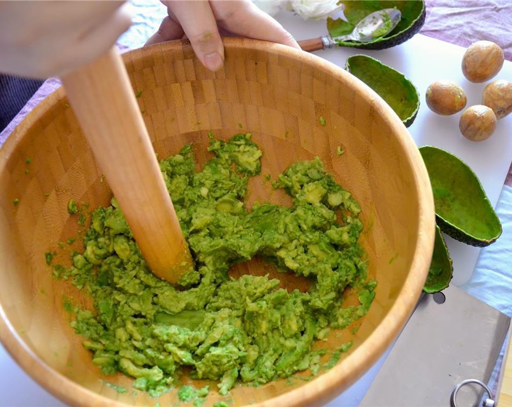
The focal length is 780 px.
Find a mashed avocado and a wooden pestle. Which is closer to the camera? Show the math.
Mashed avocado: at (207, 293), depth ~ 57.5 cm
Wooden pestle: at (127, 160), depth ~ 48.9 cm
Comparison: 48.9 < 57.5
Answer: wooden pestle
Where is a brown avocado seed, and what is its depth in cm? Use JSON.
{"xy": [445, 97], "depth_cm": 69.0}
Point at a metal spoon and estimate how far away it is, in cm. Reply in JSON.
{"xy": [360, 30], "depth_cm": 75.1}
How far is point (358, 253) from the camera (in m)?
0.572
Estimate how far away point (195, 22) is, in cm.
57.6
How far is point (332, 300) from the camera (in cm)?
55.7
